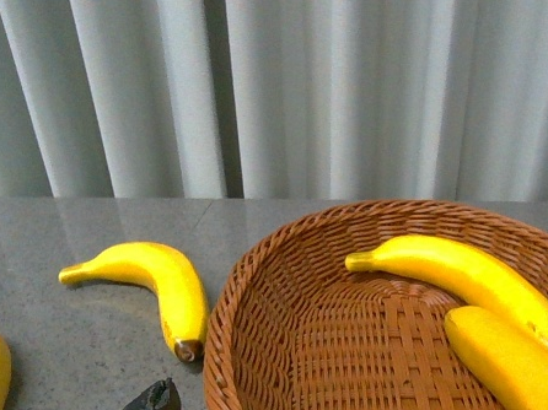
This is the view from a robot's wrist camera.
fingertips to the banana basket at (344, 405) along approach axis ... 14.5 centimeters
